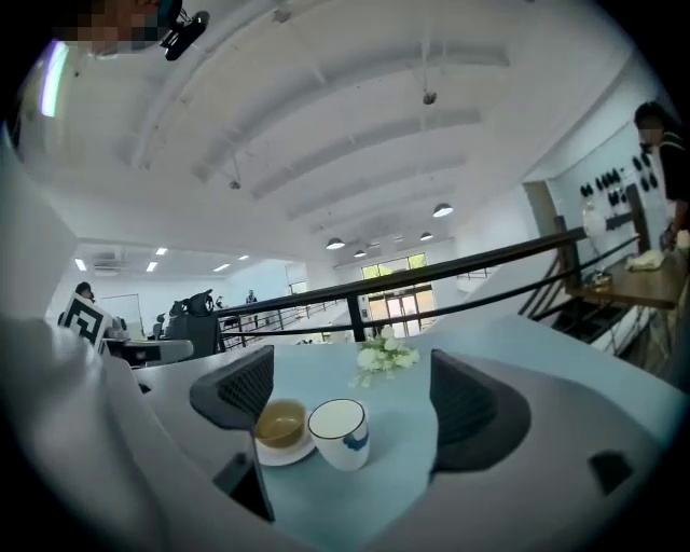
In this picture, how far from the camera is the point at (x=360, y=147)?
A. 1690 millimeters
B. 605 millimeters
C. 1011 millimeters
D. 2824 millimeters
D
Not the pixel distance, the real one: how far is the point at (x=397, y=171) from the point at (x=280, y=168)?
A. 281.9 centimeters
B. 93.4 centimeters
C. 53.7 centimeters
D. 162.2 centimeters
A
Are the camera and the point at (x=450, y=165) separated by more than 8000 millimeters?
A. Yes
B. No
B
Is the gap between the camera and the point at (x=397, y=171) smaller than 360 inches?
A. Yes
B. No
A
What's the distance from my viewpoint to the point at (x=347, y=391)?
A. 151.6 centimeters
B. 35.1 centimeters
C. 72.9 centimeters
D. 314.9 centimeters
B
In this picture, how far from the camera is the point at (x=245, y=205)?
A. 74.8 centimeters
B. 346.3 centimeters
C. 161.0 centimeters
B
